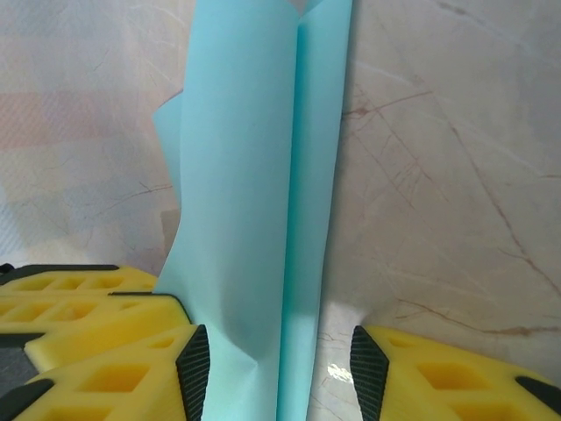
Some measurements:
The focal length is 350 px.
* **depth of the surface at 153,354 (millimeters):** 73
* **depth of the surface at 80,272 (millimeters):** 126
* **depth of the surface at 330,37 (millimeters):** 71
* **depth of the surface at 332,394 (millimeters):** 105
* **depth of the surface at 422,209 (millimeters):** 72
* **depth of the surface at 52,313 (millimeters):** 98
